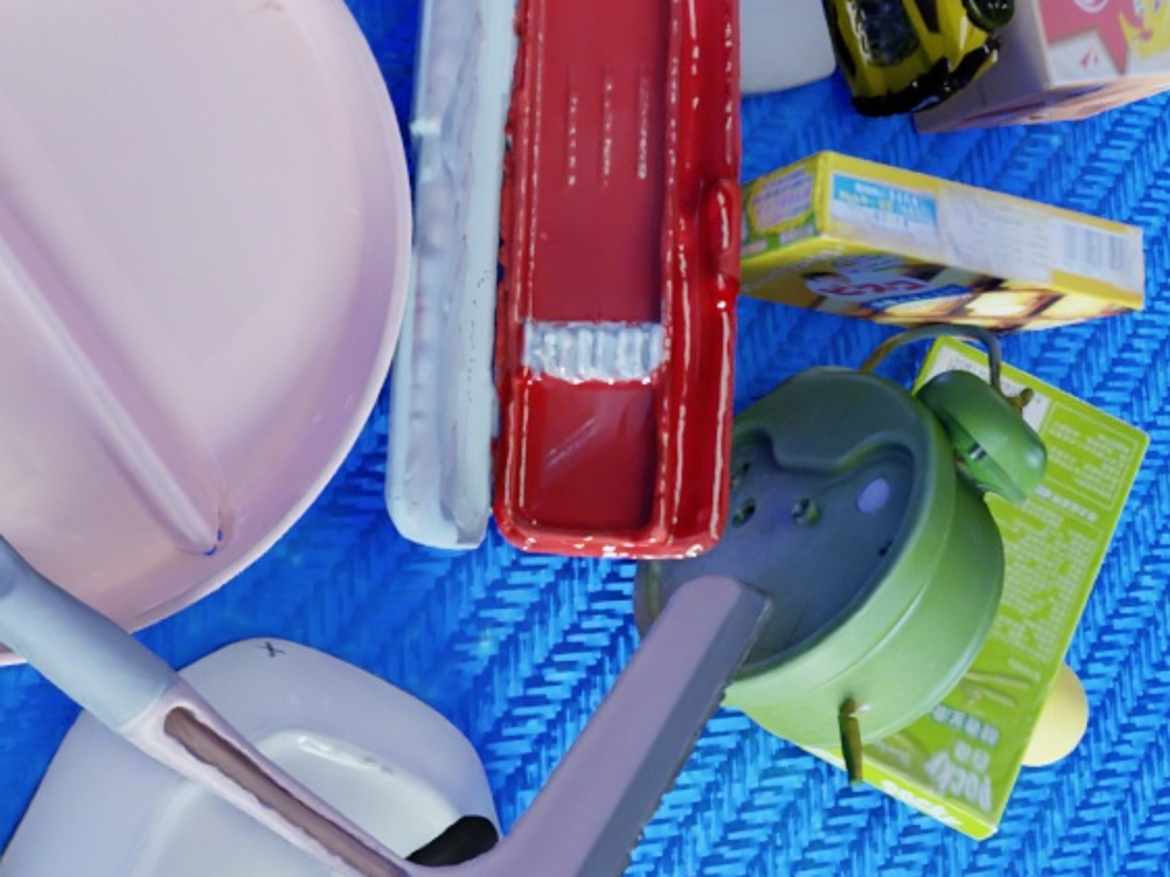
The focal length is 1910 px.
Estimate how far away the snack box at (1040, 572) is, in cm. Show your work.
Endpoints: (1082, 400), (929, 816)
Actual size ≈ 15.4 cm
Apparent size = √((1082 − 929)² + (816 − 400)²) = 443 px
Distance = focal length × actual size / apparent size = 1910 × 15.4 / 443 = 66.4 cm
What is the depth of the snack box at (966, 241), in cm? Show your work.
Endpoints: (742, 210), (1145, 295)
Actual size ≈ 14.3 cm
Apparent size = √((1145 − 742)² + (295 − 210)²) = 412 px
Distance = focal length × actual size / apparent size = 1910 × 14.3 / 412 = 66.3 cm
